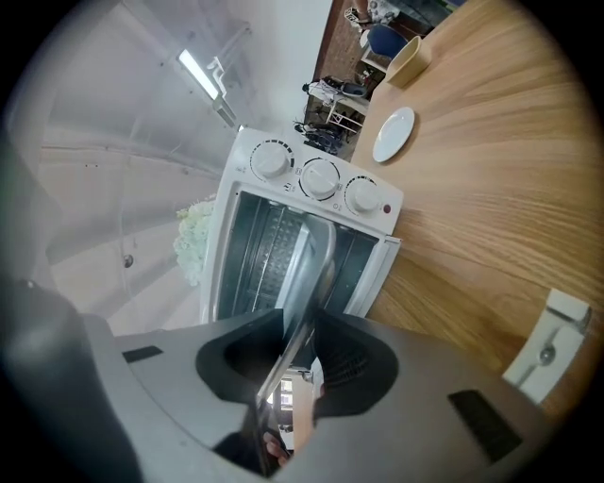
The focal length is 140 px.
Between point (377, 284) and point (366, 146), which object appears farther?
point (366, 146)

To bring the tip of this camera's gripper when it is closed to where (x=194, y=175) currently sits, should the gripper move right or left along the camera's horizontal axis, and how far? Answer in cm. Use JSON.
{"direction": "left", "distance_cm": 281.1}

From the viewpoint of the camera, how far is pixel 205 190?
12.664 ft

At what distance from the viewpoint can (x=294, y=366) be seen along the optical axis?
23.6cm

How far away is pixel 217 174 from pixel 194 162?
1107mm

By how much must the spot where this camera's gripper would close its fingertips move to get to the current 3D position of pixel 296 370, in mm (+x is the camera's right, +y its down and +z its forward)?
(0, 229, 132)

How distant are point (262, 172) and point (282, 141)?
0.149 ft

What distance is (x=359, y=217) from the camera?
17.8 centimetres

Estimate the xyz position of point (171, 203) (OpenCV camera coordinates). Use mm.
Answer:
(-3096, -845, 2667)

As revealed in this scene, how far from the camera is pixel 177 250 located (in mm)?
197

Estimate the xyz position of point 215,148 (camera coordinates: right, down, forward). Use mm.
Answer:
(-2421, -2581, 3319)

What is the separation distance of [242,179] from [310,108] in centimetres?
465.8

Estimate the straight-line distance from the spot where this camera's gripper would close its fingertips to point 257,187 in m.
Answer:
0.14

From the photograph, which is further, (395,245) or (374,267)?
(374,267)

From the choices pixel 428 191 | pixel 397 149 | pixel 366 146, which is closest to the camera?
pixel 428 191

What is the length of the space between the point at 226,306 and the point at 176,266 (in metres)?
4.88

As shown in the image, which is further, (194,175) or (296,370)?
(194,175)

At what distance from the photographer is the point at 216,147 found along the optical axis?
3338 mm

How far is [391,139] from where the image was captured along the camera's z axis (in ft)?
0.85

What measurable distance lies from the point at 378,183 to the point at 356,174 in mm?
36

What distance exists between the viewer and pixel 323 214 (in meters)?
0.18

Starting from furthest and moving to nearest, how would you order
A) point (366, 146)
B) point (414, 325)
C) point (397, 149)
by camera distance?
point (366, 146) → point (397, 149) → point (414, 325)

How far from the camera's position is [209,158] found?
3299mm

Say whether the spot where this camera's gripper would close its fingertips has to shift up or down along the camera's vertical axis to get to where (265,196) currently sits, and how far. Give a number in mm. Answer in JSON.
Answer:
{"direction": "up", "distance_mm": 105}

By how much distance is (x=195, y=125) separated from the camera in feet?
7.21

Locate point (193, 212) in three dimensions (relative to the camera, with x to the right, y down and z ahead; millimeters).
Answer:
(-200, -48, 229)

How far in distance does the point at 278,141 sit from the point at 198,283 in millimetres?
243
